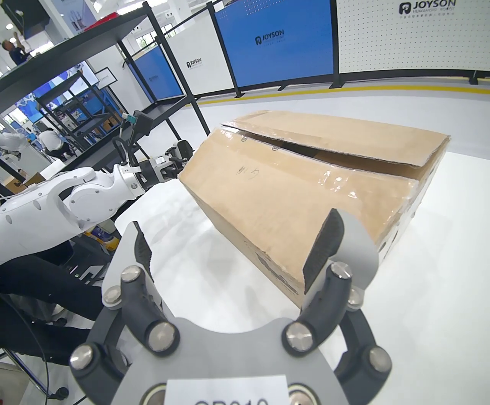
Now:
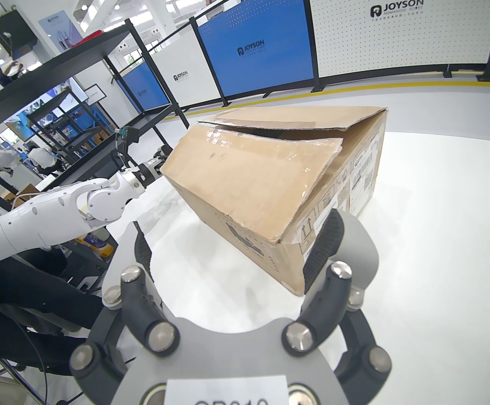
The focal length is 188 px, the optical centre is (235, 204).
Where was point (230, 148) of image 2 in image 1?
[263, 164]
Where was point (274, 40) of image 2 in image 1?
[294, 30]
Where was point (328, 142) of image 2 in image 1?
[397, 180]
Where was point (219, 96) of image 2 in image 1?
[232, 86]
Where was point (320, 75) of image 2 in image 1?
[340, 71]
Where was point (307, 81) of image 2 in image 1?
[326, 76]
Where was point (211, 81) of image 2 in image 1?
[225, 70]
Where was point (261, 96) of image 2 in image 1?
[276, 89]
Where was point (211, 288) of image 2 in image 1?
[227, 308]
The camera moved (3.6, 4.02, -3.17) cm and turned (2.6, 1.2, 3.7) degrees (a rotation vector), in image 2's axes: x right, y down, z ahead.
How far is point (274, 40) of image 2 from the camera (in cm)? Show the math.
Same point in image 1: (294, 30)
Lens distortion: too large to triangulate
Depth ≈ 198.2 cm
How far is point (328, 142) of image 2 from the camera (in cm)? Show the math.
Same point in image 1: (397, 180)
Lens distortion: too large to triangulate
Depth ≈ 18.1 cm
